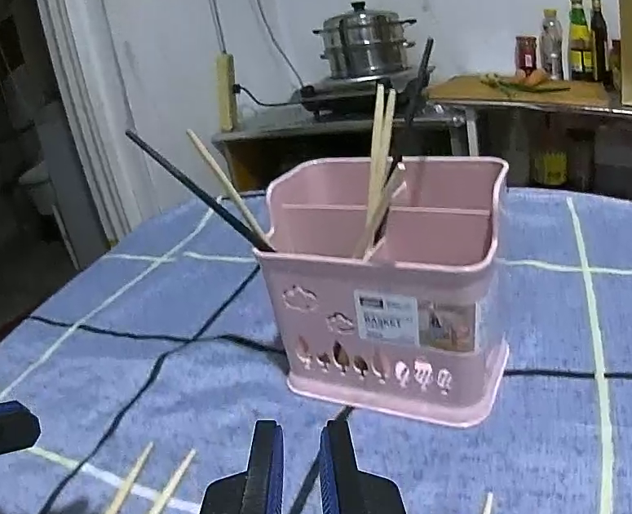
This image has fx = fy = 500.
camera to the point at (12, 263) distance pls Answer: 113.3 inches
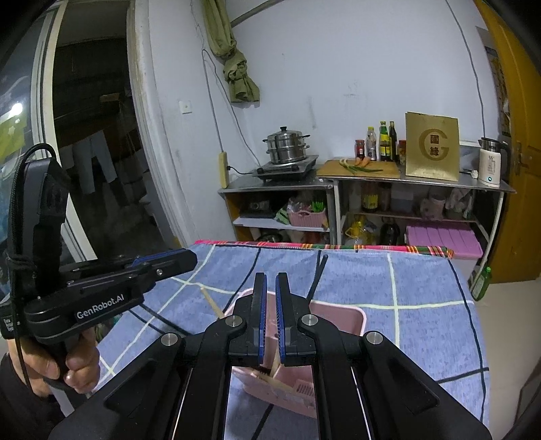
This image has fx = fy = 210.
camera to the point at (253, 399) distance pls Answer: 8.8 inches
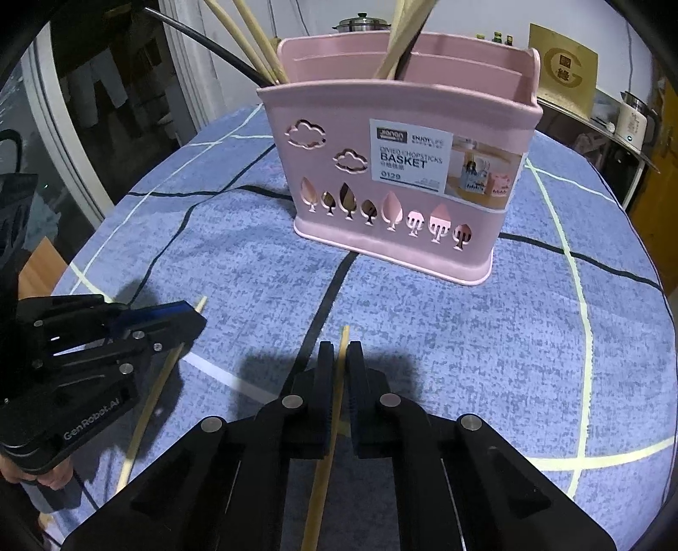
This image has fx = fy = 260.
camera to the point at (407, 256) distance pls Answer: 6.2 inches
